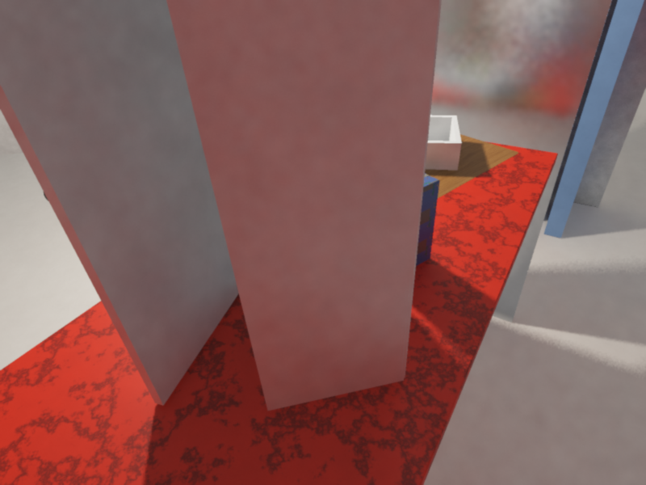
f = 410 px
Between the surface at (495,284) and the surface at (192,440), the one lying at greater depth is the surface at (495,284).
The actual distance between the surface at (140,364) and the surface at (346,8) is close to 46.2 cm.
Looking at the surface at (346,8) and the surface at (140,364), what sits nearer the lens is the surface at (346,8).
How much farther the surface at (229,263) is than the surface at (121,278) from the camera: 23.5 cm.
